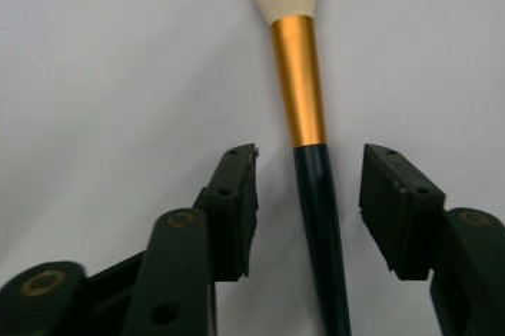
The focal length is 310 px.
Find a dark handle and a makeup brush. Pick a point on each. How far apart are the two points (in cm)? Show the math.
Dark handle: at (312, 166), depth: about 10.7 cm
Makeup brush: at (288, 13), depth: about 10.7 cm
Gap across the image: about 5.4 cm
Depth gap = 10.7 - 10.7 = 0.0 cm
Distance = sqrt(gap across the image^2 + depth gap^2) = sqrt(5.4^2 + 0.0^2) = 5.4 cm
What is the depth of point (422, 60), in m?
0.12
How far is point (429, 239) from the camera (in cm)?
7.6
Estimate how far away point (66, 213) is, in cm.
11.4
